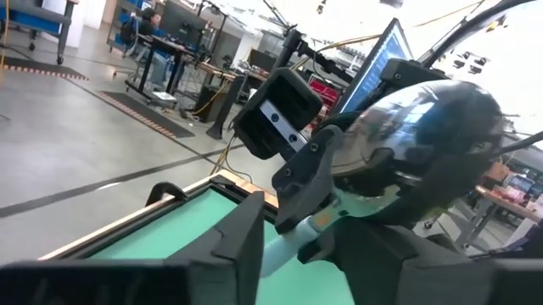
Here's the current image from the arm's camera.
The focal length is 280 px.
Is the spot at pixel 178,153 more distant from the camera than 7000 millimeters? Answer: No
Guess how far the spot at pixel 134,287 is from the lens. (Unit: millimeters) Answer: That's 36 millimeters.
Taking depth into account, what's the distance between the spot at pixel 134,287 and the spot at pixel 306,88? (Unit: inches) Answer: Around 6.6 inches, point to point.
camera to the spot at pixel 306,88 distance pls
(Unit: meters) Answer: It's roughly 0.186 meters from the lens.
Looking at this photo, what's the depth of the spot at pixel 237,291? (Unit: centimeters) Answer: It's about 6.1 centimeters away.
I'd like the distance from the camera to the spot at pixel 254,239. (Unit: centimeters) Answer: Approximately 7.6 centimeters.
